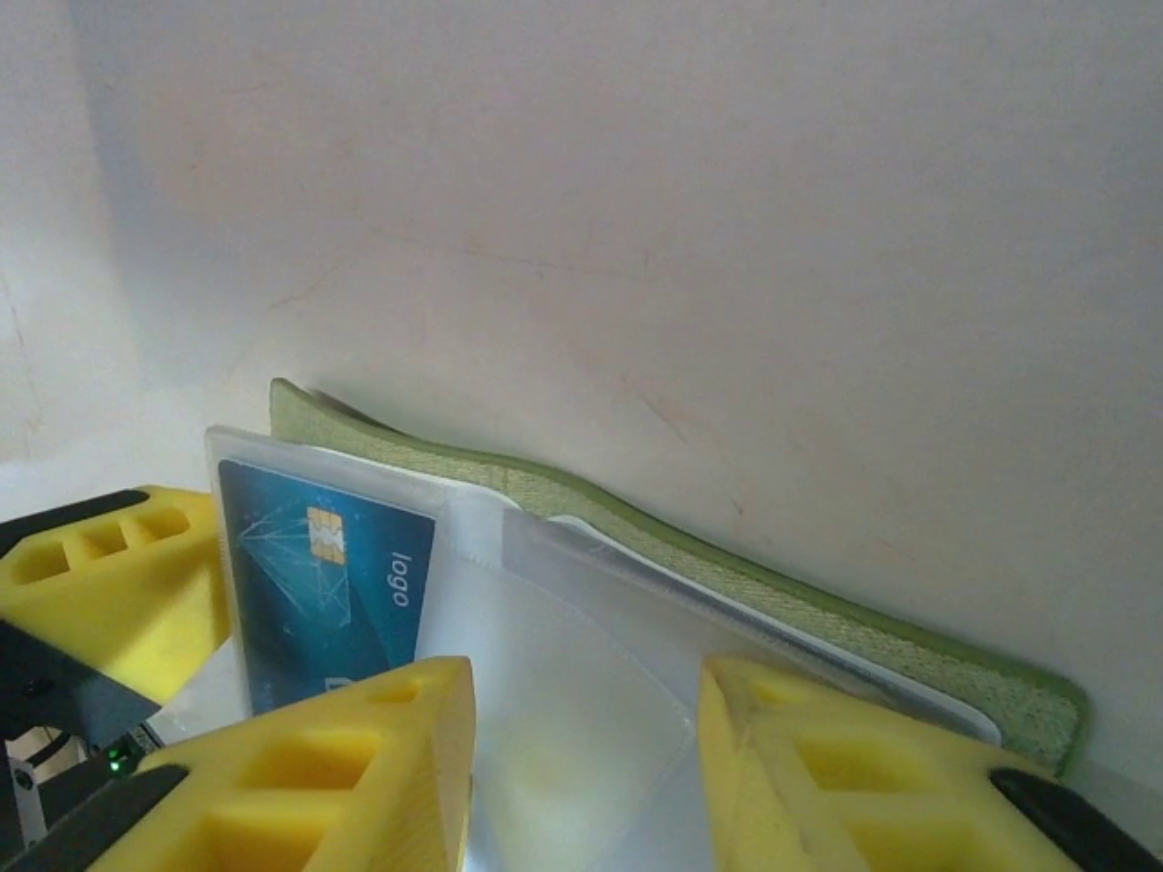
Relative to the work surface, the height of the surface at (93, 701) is 5 cm.
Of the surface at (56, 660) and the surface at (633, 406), the surface at (633, 406) is lower.
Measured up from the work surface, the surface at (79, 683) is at 6 cm.
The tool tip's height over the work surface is 2 cm.
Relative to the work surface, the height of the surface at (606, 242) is 0 cm.
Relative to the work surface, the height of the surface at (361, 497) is 2 cm.
